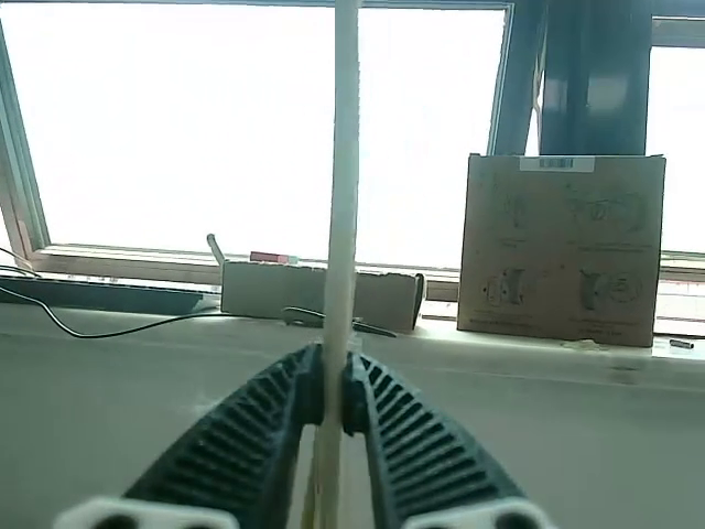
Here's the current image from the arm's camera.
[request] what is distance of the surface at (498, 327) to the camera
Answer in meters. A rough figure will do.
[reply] Depth: 0.50 m.
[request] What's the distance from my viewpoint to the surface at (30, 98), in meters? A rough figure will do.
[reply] The camera is 0.81 m from the surface at (30, 98).
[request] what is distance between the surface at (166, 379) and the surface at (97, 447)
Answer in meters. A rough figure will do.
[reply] Roughly 0.10 m in a straight line.
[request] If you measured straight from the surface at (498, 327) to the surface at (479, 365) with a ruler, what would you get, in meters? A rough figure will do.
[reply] That's roughly 0.08 m.
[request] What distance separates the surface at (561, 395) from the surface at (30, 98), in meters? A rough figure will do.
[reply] Straight line: 0.89 m.
